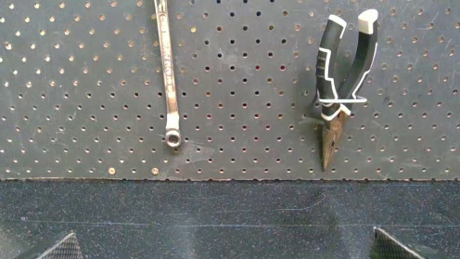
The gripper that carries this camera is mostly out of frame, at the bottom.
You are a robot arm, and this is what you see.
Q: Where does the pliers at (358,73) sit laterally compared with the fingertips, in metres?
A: right 0.120 metres
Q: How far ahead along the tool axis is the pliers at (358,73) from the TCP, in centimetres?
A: ~22.2 centimetres
